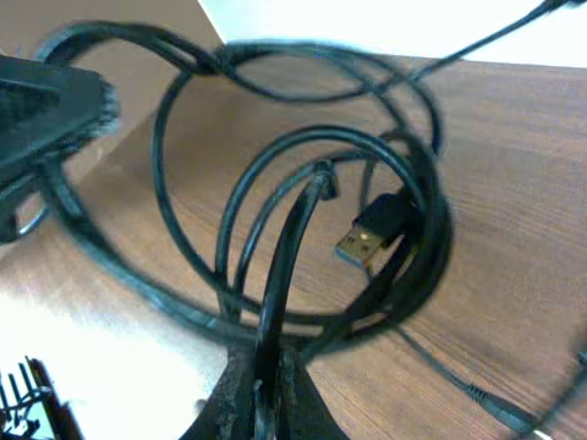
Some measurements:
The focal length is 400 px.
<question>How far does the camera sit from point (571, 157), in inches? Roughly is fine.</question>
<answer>17 in</answer>
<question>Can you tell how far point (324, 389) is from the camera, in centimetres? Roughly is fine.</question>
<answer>40 cm</answer>
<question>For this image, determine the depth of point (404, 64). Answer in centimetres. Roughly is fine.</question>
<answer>66 cm</answer>
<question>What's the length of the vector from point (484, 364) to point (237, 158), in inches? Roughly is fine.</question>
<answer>19 in</answer>
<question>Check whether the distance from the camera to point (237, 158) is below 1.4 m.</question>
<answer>yes</answer>
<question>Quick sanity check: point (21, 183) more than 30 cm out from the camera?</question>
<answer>no</answer>
